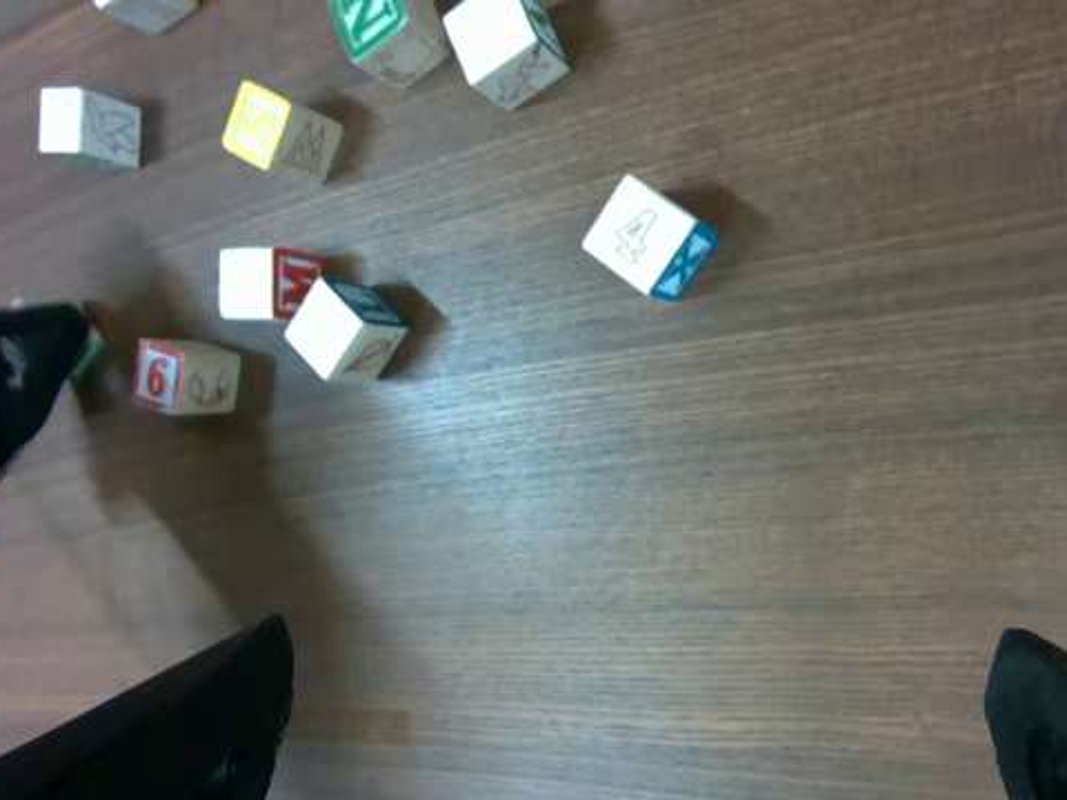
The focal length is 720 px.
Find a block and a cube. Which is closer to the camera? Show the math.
Block: at (650, 241), depth ≈ 24.0 cm
Cube: at (347, 330), depth ≈ 28.4 cm
Comparison: 24.0 < 28.4
Closer to the camera: block
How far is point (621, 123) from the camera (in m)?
0.275
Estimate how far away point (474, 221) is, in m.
0.298
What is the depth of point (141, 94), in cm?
36.3
